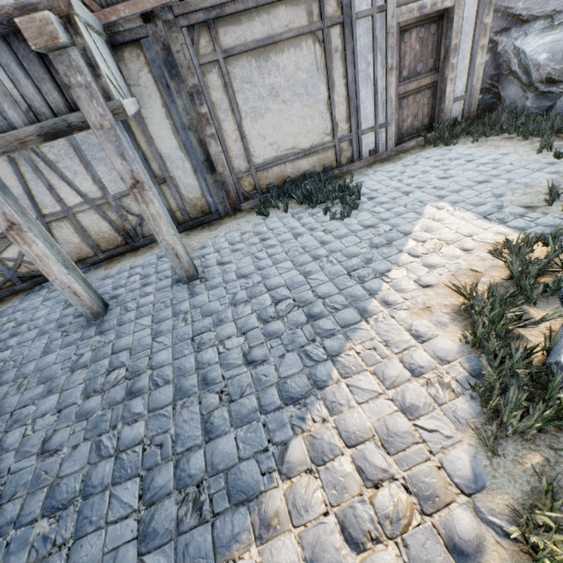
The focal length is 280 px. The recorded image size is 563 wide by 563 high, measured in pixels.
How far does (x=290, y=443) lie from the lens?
212 cm

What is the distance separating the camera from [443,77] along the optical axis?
567 centimetres

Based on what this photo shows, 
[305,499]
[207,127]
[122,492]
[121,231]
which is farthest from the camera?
[121,231]

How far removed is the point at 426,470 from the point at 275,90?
5.51 m

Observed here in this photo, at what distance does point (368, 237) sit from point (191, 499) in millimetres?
3457

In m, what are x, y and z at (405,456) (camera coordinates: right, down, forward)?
(0.83, 1.18, 1.89)

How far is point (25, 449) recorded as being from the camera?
2609mm

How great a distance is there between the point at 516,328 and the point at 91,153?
5.96 metres

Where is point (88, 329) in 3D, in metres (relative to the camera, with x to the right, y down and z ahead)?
(-2.63, 0.65, 3.84)

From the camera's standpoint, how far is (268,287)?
3629 mm

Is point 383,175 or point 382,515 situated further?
point 383,175

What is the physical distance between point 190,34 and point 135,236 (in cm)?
333

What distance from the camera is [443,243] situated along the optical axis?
11.5ft

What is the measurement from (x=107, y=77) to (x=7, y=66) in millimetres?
784

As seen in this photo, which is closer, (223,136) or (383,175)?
(223,136)

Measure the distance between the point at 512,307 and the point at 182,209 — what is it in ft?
16.8

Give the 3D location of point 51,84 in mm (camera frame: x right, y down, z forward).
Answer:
(-2164, -1858, 2648)

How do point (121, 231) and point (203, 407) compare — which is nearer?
point (203, 407)

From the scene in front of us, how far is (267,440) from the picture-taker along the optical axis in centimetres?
217

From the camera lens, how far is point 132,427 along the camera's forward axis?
2.53 meters

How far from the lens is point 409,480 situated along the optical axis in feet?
5.85

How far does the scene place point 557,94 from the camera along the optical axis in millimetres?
5305

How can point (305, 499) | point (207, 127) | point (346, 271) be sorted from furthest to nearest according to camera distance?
point (207, 127), point (346, 271), point (305, 499)
